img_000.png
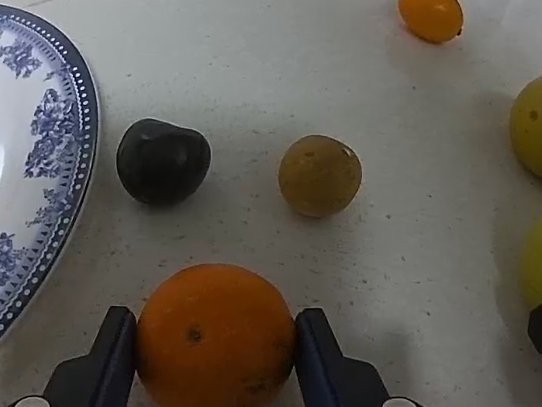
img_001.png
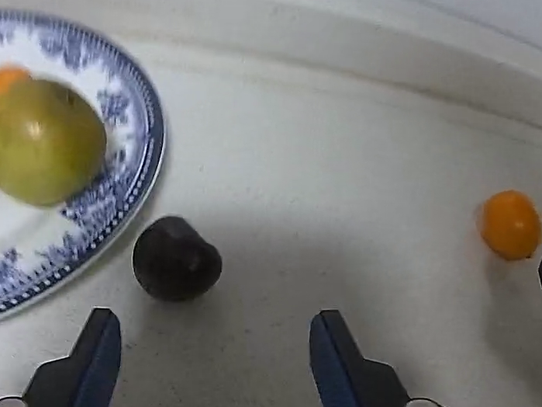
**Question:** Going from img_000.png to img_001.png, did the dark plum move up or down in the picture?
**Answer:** down

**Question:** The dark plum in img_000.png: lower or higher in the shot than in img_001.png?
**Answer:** higher

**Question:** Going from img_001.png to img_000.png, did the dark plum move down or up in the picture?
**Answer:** up

